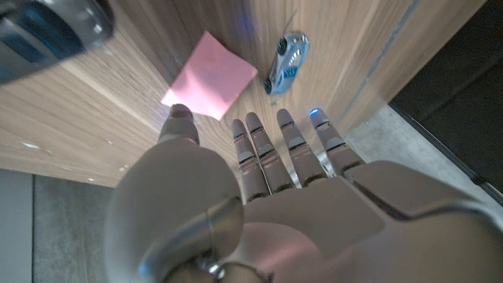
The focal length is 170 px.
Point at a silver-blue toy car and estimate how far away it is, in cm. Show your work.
Location: (284, 60)
Edges: (274, 59), (299, 68)
Apparent span = √((299 - 274)² + (68 - 59)²) = 27 px
Physical span ≈ 3.1 cm
Depth = focal length · physical span / apparent span = 170 · 3.1 / 27 = 19.5 cm
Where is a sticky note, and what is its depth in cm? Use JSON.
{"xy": [210, 79], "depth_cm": 17.5}
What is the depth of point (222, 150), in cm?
31.9
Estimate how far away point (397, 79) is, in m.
0.469
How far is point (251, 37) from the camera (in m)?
0.161
